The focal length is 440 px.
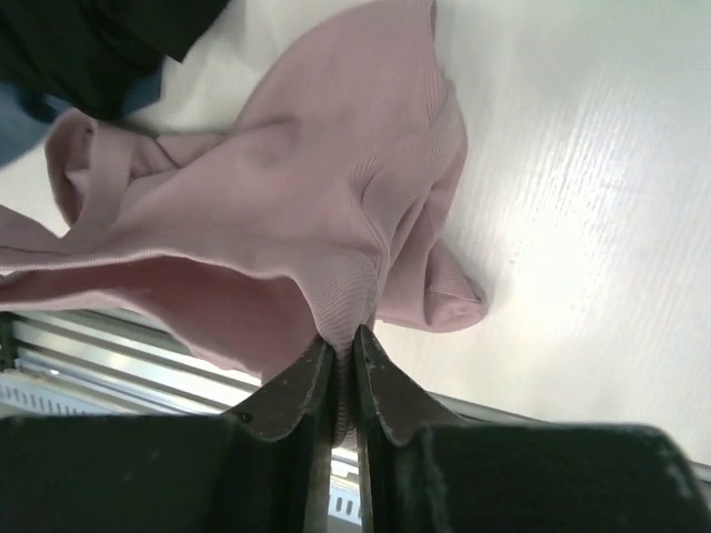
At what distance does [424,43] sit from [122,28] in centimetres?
17.4

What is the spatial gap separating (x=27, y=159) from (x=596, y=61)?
42.1cm

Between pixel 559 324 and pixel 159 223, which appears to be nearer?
pixel 159 223

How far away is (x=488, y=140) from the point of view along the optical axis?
26.0 cm

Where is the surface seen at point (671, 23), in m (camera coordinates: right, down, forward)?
(0.160, -0.125, 0.219)

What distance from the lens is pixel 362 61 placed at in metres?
0.24

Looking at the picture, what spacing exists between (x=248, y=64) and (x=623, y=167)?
23.8 centimetres

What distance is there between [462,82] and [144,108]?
0.733ft

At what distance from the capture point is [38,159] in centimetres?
35.4

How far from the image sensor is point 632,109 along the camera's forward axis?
0.23 meters

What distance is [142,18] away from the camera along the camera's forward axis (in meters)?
0.23

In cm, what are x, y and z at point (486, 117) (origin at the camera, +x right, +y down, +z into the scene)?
(7.7, -9.1, 25.6)

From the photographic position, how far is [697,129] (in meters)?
0.23

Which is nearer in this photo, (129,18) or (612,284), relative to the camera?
(129,18)

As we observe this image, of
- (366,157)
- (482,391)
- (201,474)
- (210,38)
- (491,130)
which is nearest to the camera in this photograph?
(201,474)

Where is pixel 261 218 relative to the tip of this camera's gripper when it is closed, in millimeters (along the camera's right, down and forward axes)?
(-50, -50, 100)

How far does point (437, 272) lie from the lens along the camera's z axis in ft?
0.91

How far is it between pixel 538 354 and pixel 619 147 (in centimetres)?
14.1

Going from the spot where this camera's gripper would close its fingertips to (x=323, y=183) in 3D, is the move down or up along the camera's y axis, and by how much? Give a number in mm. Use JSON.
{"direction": "up", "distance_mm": 66}

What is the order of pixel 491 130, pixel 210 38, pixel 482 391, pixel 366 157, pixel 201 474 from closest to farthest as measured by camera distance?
pixel 201 474 → pixel 366 157 → pixel 491 130 → pixel 210 38 → pixel 482 391

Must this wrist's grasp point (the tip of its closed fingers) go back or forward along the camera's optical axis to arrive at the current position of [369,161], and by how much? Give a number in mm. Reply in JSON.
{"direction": "forward", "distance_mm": 77}

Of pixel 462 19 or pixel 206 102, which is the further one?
pixel 206 102

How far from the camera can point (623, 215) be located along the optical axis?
0.26m

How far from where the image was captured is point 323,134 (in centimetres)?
24.7

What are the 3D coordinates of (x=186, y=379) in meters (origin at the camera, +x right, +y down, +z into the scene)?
(-0.154, 0.099, 0.395)

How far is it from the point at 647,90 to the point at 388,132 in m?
0.14

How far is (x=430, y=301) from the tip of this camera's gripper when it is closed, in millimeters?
139
